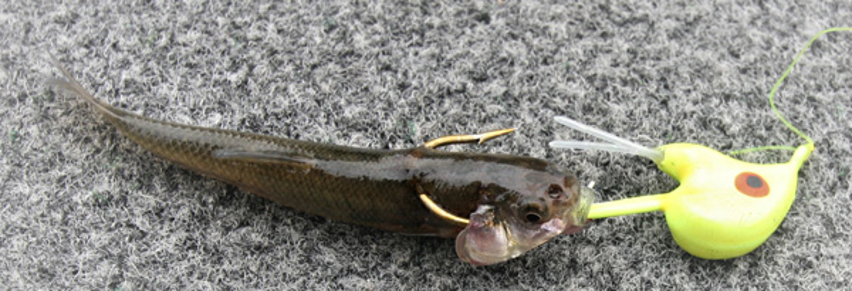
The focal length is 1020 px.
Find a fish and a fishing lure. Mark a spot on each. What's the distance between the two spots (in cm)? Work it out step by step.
Fish: pixel (374, 183), depth ≈ 13.4 cm
Fishing lure: pixel (709, 186), depth ≈ 13.5 cm
Difference across the image ≈ 4.4 cm
Depth difference = 13.5 - 13.4 = 0.1 cm
Distance = √(difference across the image² + depth difference²) = √(4.4² + 0.1²) = 4.4 cm
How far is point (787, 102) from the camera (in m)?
0.156
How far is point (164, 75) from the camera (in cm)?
15.6
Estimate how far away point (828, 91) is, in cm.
15.7
